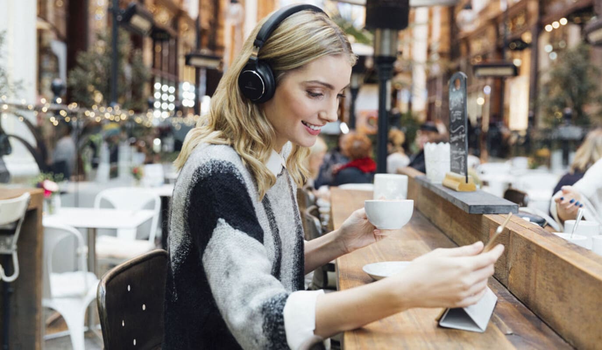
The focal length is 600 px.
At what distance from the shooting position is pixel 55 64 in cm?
1191

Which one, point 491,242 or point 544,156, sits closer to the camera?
point 491,242

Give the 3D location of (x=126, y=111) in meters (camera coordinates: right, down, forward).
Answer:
(-2.55, -0.93, 8.79)

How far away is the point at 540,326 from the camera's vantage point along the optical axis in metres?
1.21

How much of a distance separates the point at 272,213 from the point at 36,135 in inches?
221

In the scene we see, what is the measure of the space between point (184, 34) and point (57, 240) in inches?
746

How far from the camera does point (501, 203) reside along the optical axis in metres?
1.73

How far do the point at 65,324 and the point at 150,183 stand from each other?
7.88 feet

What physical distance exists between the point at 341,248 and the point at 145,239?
13.9 ft

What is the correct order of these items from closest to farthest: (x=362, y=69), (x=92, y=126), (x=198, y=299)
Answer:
1. (x=198, y=299)
2. (x=92, y=126)
3. (x=362, y=69)

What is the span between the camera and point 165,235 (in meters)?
3.84

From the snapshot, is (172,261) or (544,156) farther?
(544,156)

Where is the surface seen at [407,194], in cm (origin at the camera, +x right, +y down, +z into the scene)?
(57, 10, 323)

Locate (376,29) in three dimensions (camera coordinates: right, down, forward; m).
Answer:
(0.48, -0.93, 3.85)

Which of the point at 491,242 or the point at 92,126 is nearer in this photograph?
the point at 491,242

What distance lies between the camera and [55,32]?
12.0 m

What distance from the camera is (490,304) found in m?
1.20

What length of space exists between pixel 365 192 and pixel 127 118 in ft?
18.7

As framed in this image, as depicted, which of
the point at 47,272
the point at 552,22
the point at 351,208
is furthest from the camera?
the point at 552,22

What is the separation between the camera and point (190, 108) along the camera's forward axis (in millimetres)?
23672

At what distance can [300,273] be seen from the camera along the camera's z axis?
60.5 inches

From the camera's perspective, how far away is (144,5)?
53.5 ft

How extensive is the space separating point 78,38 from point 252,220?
12.9 m
